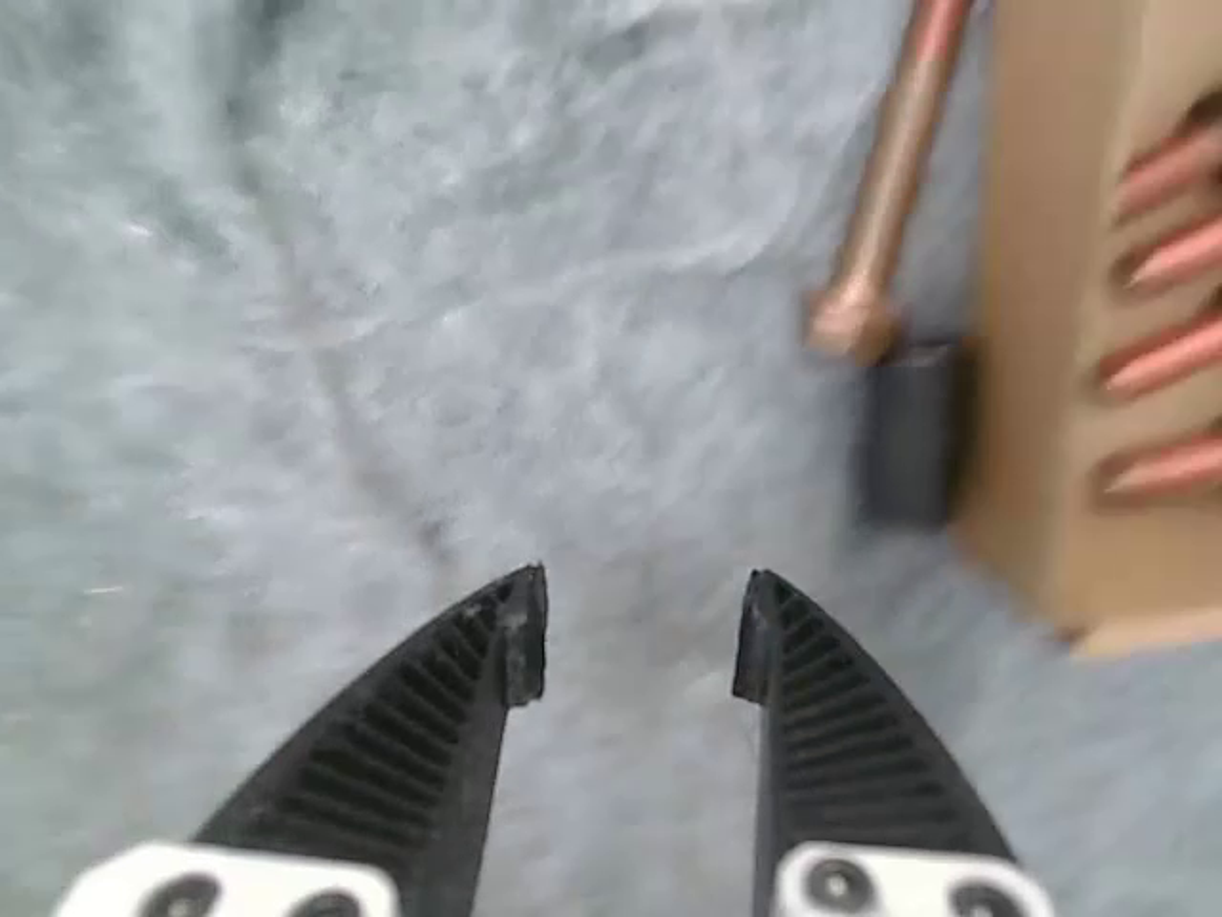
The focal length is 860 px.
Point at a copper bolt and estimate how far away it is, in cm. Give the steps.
Pixel: (1186, 348)
Endpoints: (1153, 334), (1173, 382)
Size in pixels = √((1173 − 1153)² + (382 − 334)²) = 52 px
Real size ≈ 1.0 cm
Distance from the camera = focal length × real size / size in pixels = 860 × 1.0 / 52 = 16.5 cm
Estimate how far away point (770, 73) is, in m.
0.154
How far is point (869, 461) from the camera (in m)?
0.175
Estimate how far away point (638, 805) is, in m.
0.186
